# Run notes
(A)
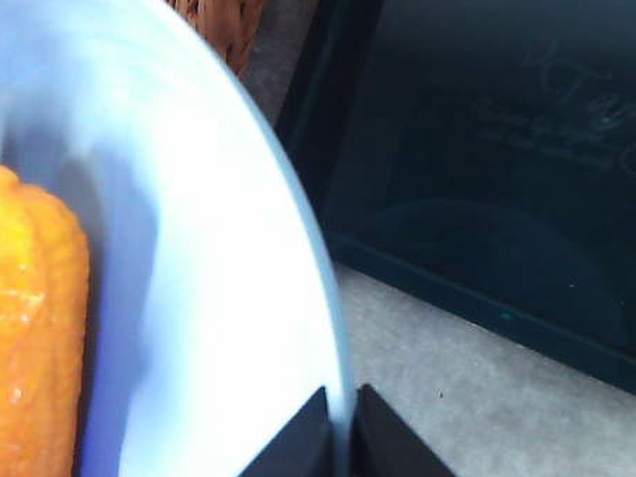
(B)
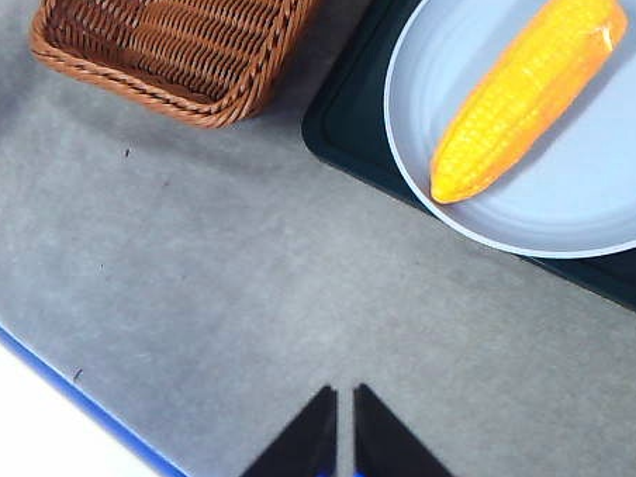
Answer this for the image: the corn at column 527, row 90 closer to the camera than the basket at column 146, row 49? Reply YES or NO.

YES.

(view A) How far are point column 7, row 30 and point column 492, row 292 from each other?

About 16.9 cm.

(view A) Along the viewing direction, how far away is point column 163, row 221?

Its depth is about 15.3 cm.

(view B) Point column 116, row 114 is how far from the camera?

Roughly 48.4 cm.

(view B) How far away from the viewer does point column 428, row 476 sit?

It's 8.4 cm away.

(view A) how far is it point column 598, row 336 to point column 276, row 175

About 14.9 cm apart.

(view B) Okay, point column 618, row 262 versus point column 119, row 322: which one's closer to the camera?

I'd say point column 618, row 262.

